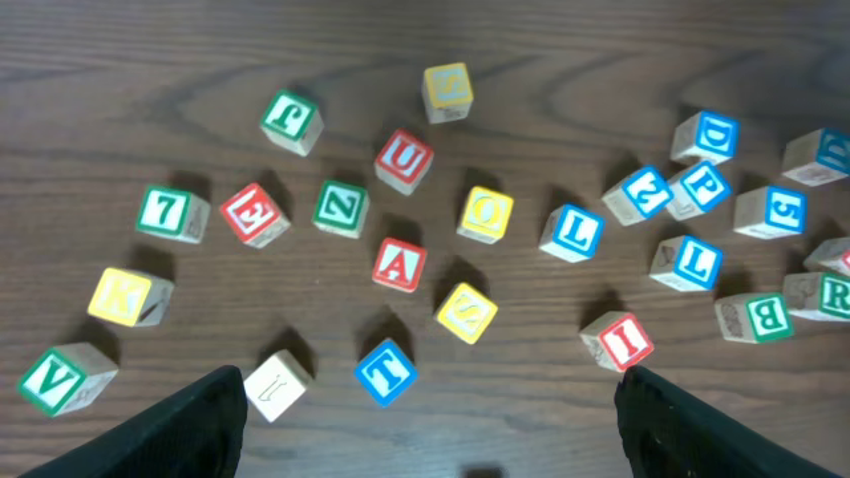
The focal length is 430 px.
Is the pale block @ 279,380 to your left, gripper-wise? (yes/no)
Yes
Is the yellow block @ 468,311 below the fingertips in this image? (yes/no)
No
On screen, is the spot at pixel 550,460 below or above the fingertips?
Below
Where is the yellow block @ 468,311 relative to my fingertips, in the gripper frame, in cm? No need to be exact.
Right 3 cm, down 9 cm, forward 16 cm
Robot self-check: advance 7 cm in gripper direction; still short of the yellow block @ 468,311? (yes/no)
Yes
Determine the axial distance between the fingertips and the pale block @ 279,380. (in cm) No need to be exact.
About 13 cm
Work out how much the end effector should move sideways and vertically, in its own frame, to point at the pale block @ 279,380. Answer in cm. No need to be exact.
Left 9 cm, down 12 cm
